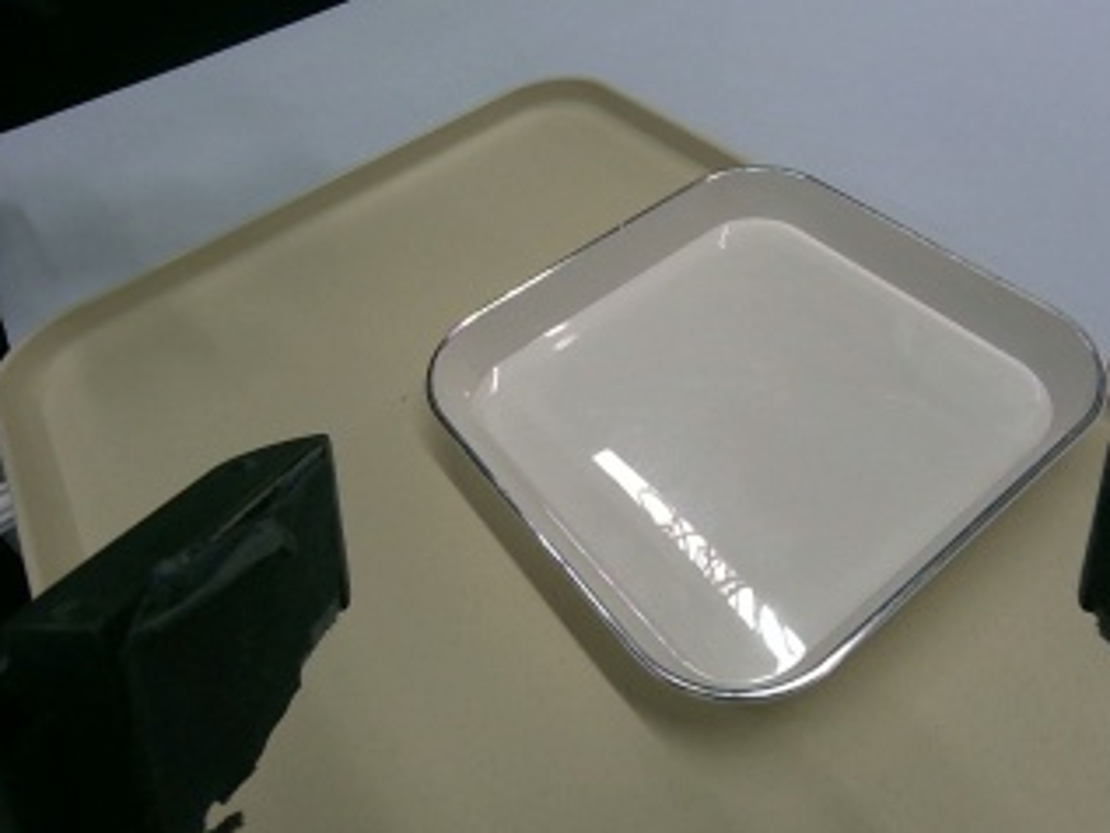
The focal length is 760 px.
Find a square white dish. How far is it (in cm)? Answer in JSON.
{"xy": [765, 397], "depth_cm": 22.9}
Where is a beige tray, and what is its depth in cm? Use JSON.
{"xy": [481, 722], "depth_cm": 18.2}
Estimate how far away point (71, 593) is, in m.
0.058
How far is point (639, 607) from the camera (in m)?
0.195
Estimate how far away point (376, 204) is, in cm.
32.4
